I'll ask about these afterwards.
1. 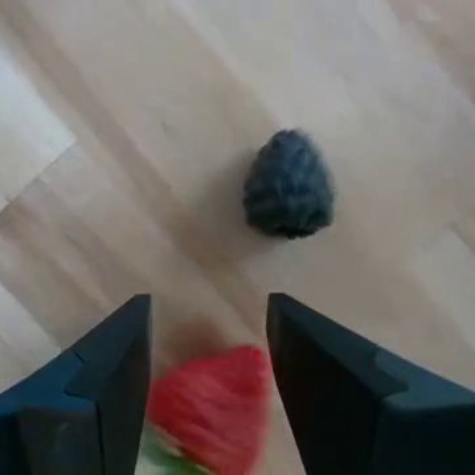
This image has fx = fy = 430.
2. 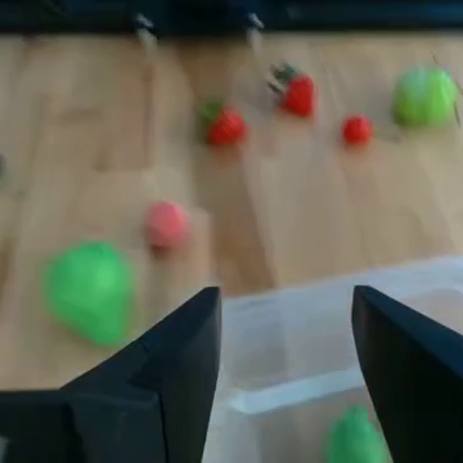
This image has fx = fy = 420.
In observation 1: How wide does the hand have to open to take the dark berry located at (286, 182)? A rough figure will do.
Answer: Roughly 2 centimeters.
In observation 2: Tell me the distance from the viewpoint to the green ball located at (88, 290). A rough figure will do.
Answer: Looks like 23 centimeters.
